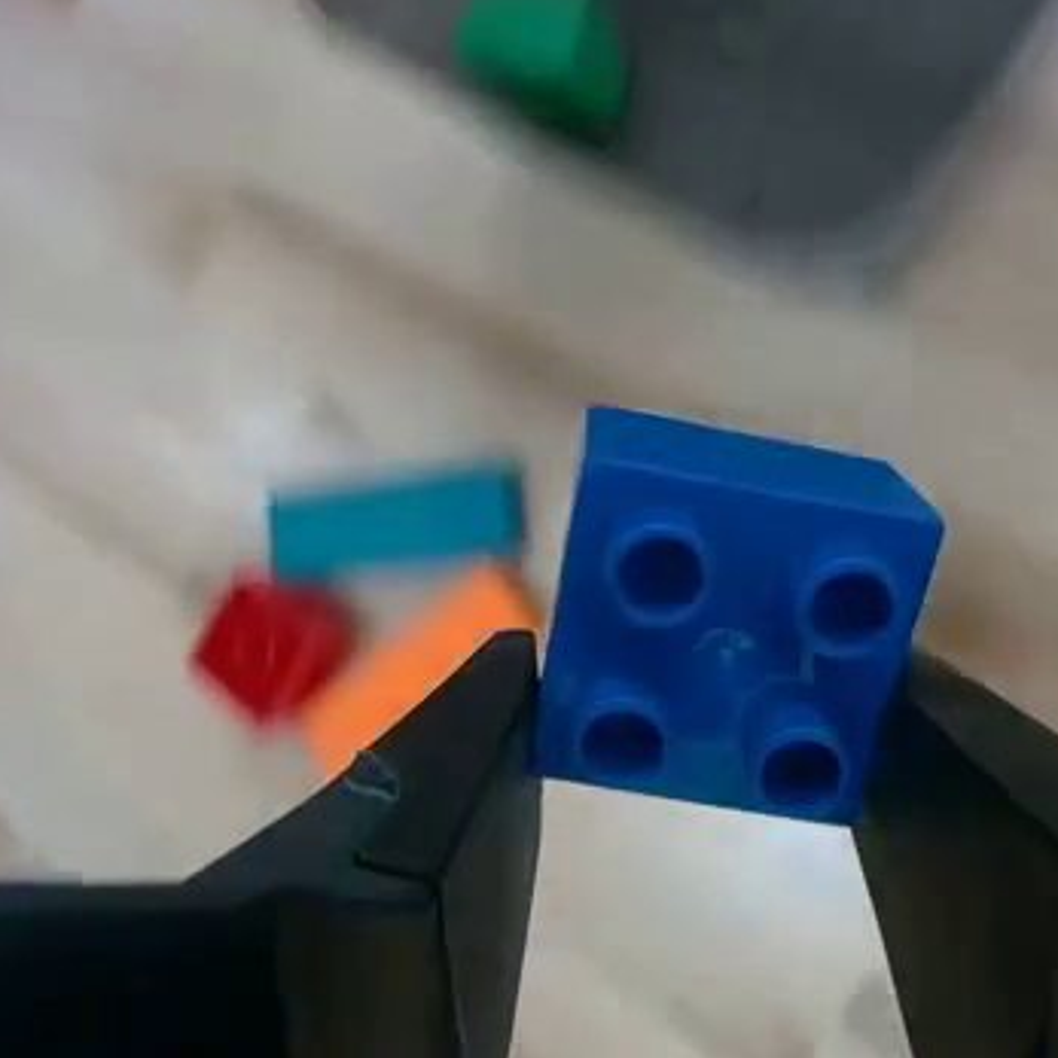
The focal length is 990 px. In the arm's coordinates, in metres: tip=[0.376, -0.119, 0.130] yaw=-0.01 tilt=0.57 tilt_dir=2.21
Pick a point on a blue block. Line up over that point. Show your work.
Blue block: at (751, 544)
Going straight down, the gripper lands at: (712, 684)
Gap right in the picture ≈ 0.011 m
Gap up in the picture ≈ 0.014 m
Picture right, in the arm's axes = (cos(yaw), sin(yaw)) = (cos(-0.01), sin(-0.01)) = (1.000, -0.010)
Picture up, in the arm's axes = (-sin(yaw), cos(yaw)) = (0.010, 1.000)
Move = gap right × picture right + gap up × picture up = 0.011 × (1.000, -0.010) + 0.014 × (0.010, 1.000) = (0.011, 0.014) m
Target = tip + move = (0.376, -0.119) + (0.011, 0.014) = (0.387, -0.105) m
Distance to move = √(0.011² + 0.014²) = 0.018 m
Lined up to begin with (within 0.02 m)? 0.018 < 0.02, so yes
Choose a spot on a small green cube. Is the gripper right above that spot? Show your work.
Small green cube: at (541, 56)
Going straight down, the gripper lands at: (712, 684)
Gap right in the picture ≈ -0.067 m
Gap up in the picture ≈ 0.135 m
Picture right, in the arm's axes = (cos(yaw), sin(yaw)) = (cos(-0.01), sin(-0.01)) = (1.000, -0.010)
Picture up, in the arm's axes = (-sin(yaw), cos(yaw)) = (0.010, 1.000)
Move = gap right × picture right + gap up × picture up = -0.067 × (1.000, -0.010) + 0.135 × (0.010, 1.000) = (-0.066, 0.136) m
Target = tip + move = (0.376, -0.119) + (-0.066, 0.136) = (0.310, 0.017) m
Distance to move = √((-0.066)² + 0.136²) = 0.151 m
Lined up (within 0.02 m)? 0.151 ≥ 0.02, so no
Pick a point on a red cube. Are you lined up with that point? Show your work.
Red cube: at (275, 638)
Going straight down, the gripper lands at: (712, 684)
Gap right in the picture ≈ -0.153 m
Gap up in the picture ≈ -0.002 m
Picture right, in the arm's axes = (cos(yaw), sin(yaw)) = (cos(-0.01), sin(-0.01)) = (1.000, -0.010)
Picture up, in the arm's axes = (-sin(yaw), cos(yaw)) = (0.010, 1.000)
Move = gap right × picture right + gap up × picture up = -0.153 × (1.000, -0.010) + (-0.002) × (0.010, 1.000) = (-0.153, 0.000) m
Target = tip + move = (0.376, -0.119) + (-0.153, 0.000) = (0.223, -0.119) m
Distance to move = √((-0.153)² + 0.000²) = 0.153 m
Lined up (within 0.02 m)? 0.153 ≥ 0.02, so no
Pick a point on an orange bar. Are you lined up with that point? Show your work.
Orange bar: at (385, 684)
Going straight down, the gripper lands at: (712, 684)
Gap right in the picture ≈ -0.123 m
Gap up in the picture ≈ -0.013 m
Picture right, in the arm's axes = (cos(yaw), sin(yaw)) = (cos(-0.01), sin(-0.01)) = (1.000, -0.010)
Picture up, in the arm's axes = (-sin(yaw), cos(yaw)) = (0.010, 1.000)
Move = gap right × picture right + gap up × picture up = -0.123 × (1.000, -0.010) + (-0.013) × (0.010, 1.000) = (-0.123, -0.012) m
Target = tip + move = (0.376, -0.119) + (-0.123, -0.012) = (0.253, -0.131) m
Distance to move = √((-0.123)² + (-0.012)²) = 0.124 m
Lined up (within 0.02 m)? 0.124 ≥ 0.02, so no
